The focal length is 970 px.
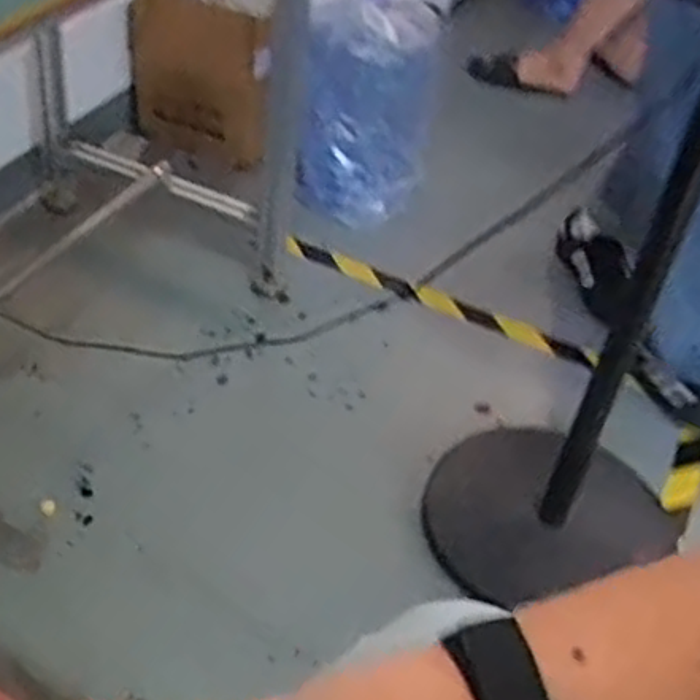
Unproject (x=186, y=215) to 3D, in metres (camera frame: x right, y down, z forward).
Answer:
(-0.298, -0.245, 1.726)

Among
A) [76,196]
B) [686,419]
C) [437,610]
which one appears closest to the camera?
[437,610]

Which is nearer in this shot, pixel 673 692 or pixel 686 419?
pixel 673 692

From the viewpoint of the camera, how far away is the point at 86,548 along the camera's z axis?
1.313 meters

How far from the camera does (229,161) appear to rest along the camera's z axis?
204.5 centimetres

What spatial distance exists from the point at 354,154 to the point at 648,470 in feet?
2.552

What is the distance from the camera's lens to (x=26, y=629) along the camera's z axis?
1.210 meters

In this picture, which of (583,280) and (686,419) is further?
(583,280)

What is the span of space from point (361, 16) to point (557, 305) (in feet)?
2.050

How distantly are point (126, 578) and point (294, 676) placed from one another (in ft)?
0.859

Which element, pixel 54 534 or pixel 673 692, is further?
pixel 54 534

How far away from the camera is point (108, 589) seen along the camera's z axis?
1276mm

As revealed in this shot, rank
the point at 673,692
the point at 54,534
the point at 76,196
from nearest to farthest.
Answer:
1. the point at 673,692
2. the point at 54,534
3. the point at 76,196

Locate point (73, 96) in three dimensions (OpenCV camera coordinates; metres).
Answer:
(-0.603, -0.555, 2.044)

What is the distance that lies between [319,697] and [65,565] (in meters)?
1.025

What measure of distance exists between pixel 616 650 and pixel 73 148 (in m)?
1.647

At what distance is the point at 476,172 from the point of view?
2025 millimetres

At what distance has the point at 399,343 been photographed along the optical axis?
1.664 meters

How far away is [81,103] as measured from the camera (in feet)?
6.746

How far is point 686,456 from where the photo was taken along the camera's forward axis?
1.580m

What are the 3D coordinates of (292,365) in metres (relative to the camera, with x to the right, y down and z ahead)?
(-0.098, 0.026, 1.620)

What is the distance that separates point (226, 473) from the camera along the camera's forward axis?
150.2 centimetres

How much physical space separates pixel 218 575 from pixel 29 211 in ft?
2.970
